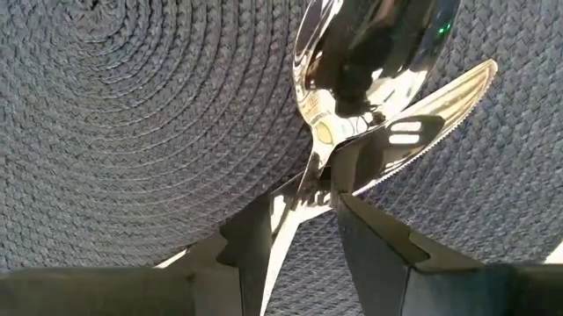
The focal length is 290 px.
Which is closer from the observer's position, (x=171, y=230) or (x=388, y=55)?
(x=388, y=55)

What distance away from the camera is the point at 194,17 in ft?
0.33

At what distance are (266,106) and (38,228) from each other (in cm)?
11.7

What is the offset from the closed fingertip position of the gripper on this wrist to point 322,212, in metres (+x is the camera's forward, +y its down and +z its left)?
(0.007, 0.003, -0.007)

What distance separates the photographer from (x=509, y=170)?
0.11 metres

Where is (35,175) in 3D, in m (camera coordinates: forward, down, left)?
(0.121, 0.007, 0.104)

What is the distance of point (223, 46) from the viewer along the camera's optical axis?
10.3 centimetres

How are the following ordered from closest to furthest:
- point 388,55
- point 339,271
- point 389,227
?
point 389,227 → point 388,55 → point 339,271

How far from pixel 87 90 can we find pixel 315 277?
0.12 metres

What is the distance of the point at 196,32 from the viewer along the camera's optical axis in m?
0.10

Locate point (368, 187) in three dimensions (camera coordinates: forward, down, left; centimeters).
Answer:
(11.1, 1.1, -3.4)

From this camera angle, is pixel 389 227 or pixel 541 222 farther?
pixel 541 222

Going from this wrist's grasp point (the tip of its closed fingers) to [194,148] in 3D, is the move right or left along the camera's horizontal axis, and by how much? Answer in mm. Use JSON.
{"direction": "left", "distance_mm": 44}

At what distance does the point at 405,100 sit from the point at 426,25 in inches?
1.01

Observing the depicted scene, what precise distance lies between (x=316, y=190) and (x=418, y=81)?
0.180ft

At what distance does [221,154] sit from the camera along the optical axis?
4.44 inches

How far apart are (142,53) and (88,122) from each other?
3.7 centimetres

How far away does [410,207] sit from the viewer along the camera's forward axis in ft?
0.37

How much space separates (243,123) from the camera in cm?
11.0

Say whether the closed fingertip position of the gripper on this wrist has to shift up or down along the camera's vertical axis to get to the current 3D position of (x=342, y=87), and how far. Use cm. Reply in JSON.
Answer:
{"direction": "up", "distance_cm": 4.4}

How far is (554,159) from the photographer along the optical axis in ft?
0.34

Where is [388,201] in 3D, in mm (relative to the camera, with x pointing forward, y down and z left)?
(112, 17, -43)

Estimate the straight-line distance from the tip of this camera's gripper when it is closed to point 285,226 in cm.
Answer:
1.5

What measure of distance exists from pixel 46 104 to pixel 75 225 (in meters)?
0.05

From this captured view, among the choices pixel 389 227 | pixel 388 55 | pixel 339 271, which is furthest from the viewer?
pixel 339 271

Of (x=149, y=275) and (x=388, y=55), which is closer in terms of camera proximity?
(x=149, y=275)

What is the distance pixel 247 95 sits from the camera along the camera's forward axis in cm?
10.7
